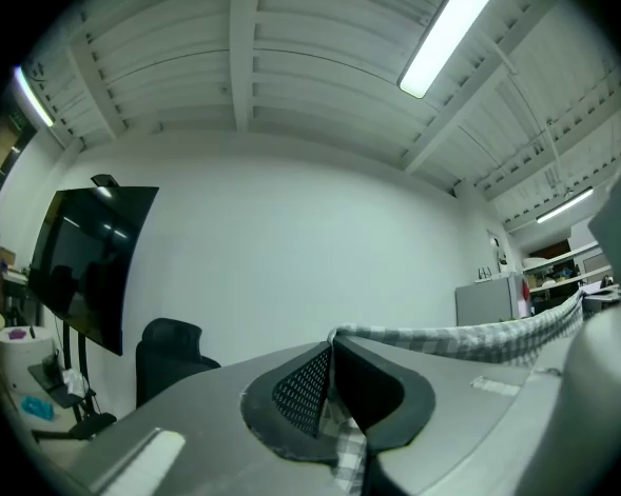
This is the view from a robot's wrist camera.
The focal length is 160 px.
does the spot at pixel (323, 119) exceed 90 cm in distance from the camera
Write 1 for yes and 0 for no.
Answer: 1
does the spot at pixel (350, 115) exceed 60 cm in distance from the camera
Write 1 for yes and 0 for no.
Answer: 1
does the spot at pixel (306, 139) exceed 300 cm in distance from the camera
Write 1 for yes and 0 for no.
Answer: 0
does the spot at pixel (326, 308) exceed 60 cm in distance from the camera
Write 1 for yes and 0 for no.
Answer: 1
